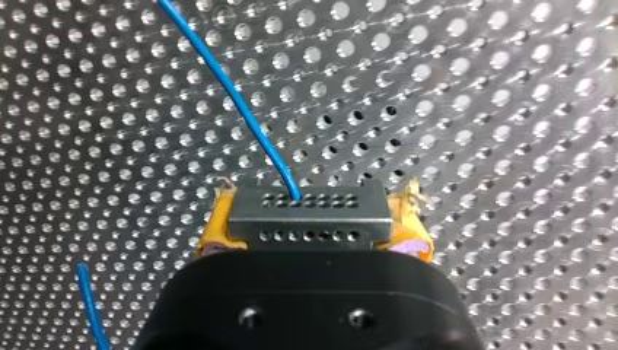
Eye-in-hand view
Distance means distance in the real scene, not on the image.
pixel (429, 311) / pixel (108, 213) distance: 0.33 meters
depth offset pixel (423, 113) relative to pixel (162, 333): 0.18 meters
camera range gap pixel (401, 165) over pixel (429, 311): 0.19 meters
camera range to pixel (108, 213): 0.35 meters
